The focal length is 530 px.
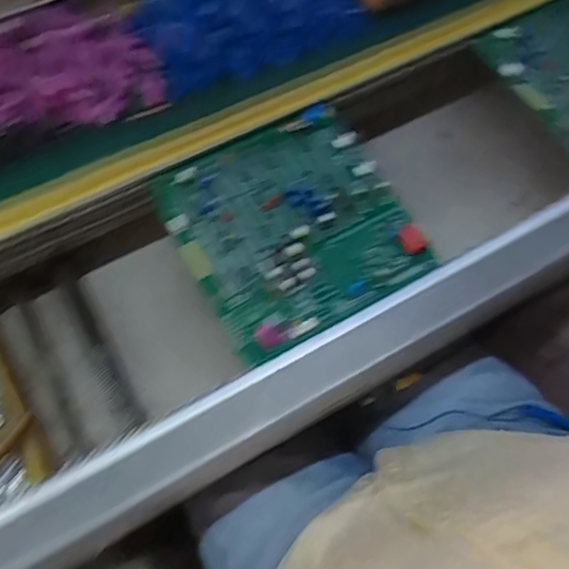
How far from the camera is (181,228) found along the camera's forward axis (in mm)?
431

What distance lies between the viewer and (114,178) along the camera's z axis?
1.489ft

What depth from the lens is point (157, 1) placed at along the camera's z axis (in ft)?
1.58

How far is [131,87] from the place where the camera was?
0.46 metres

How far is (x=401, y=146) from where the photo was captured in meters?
0.63

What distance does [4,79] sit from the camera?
435mm

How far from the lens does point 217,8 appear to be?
1.544 ft

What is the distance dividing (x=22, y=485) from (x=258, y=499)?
0.675ft

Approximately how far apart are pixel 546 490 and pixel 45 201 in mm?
419

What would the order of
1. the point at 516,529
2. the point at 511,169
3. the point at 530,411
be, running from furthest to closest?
the point at 511,169
the point at 530,411
the point at 516,529

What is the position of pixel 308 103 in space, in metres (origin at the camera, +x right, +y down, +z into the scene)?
(0.022, -0.164, 0.482)

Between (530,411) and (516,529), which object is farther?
(530,411)

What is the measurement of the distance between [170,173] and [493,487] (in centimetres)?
33.7

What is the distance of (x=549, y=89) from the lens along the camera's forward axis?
1.650 ft

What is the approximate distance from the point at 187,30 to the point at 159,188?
0.15 meters

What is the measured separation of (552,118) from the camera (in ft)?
1.61

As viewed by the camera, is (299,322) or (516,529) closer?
(516,529)

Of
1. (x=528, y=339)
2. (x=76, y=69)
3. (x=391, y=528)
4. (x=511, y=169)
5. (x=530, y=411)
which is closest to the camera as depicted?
(x=391, y=528)

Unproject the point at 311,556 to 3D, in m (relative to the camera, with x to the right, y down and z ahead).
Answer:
(0.021, 0.218, 0.426)

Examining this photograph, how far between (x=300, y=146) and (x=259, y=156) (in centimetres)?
3.8

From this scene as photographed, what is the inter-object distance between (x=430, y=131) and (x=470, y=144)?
4.6 cm

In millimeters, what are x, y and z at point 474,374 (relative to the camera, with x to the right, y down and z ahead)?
(196, 93, 549)

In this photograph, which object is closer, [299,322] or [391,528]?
[391,528]
